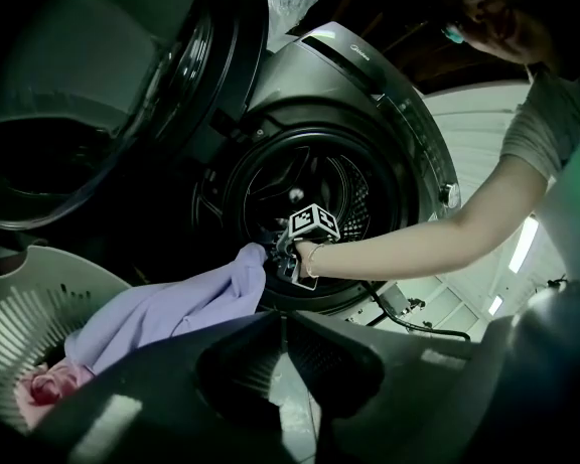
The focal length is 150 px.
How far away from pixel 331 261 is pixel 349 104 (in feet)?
0.916

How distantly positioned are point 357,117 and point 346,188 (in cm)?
48.6

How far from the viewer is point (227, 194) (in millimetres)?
274

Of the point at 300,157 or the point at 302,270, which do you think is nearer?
the point at 302,270

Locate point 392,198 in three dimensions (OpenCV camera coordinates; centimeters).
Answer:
(22.1, -7.3, 29.4)

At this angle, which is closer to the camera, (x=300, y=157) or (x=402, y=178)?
(x=402, y=178)

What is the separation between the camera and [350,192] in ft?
2.252

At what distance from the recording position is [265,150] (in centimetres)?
24.9

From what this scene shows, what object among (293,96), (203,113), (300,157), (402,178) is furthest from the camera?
(300,157)

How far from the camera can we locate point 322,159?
646 mm

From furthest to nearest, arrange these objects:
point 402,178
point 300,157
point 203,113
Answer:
point 300,157, point 402,178, point 203,113

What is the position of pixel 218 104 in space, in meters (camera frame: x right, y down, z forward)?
(-0.088, -0.164, 0.148)

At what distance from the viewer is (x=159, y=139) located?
0.125 metres

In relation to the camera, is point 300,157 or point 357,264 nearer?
point 357,264

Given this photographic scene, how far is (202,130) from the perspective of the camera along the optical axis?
161mm

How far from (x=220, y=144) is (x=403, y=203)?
0.376 m

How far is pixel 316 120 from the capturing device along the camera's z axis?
0.764 ft

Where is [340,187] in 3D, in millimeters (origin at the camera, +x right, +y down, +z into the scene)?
(246, -214, 706)

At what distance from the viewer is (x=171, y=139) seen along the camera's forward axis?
139mm

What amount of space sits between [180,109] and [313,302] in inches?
17.92

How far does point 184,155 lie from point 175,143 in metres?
0.024

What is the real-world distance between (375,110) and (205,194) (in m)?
0.357

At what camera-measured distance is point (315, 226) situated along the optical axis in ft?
0.910
